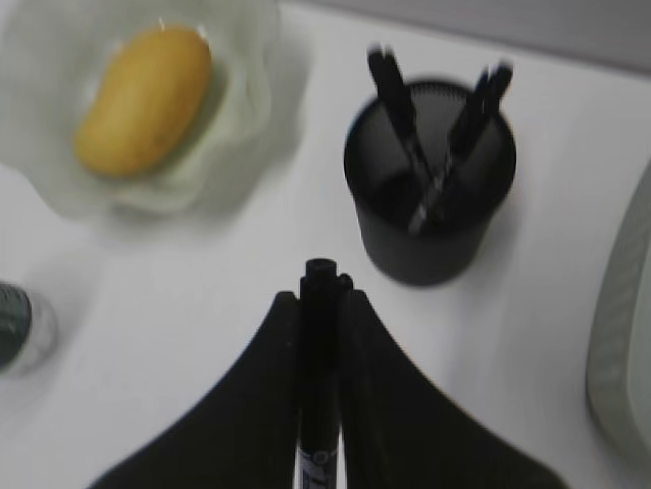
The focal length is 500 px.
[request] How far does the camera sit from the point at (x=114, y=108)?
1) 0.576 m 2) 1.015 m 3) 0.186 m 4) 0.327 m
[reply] 4
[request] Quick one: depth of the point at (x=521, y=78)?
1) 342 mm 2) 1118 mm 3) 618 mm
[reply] 1
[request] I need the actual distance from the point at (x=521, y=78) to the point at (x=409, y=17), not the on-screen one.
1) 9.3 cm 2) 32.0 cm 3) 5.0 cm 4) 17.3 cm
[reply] 1
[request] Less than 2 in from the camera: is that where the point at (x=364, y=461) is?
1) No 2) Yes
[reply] 1
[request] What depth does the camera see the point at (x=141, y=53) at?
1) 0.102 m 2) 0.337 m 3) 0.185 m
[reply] 2
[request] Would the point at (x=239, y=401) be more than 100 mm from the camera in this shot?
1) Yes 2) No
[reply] 2
